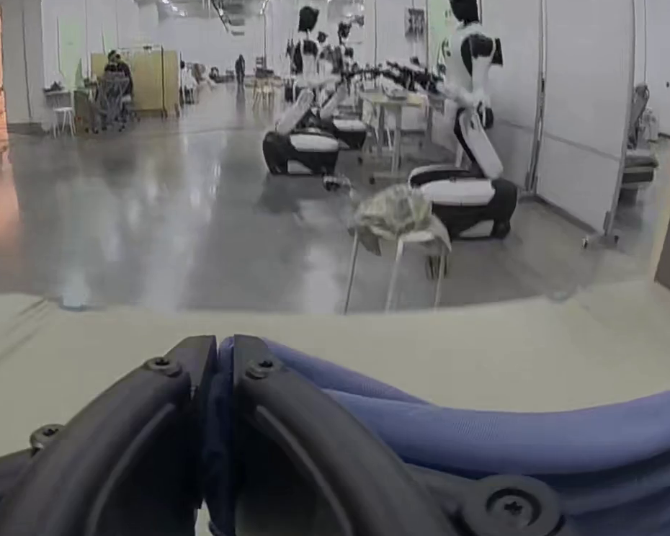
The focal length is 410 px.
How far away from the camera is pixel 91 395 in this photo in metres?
0.661

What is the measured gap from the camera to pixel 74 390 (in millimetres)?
656

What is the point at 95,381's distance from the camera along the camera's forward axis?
2.286 ft

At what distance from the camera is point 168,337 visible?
0.873 m

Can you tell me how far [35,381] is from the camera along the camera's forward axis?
643 millimetres

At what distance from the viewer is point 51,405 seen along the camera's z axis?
60.7cm
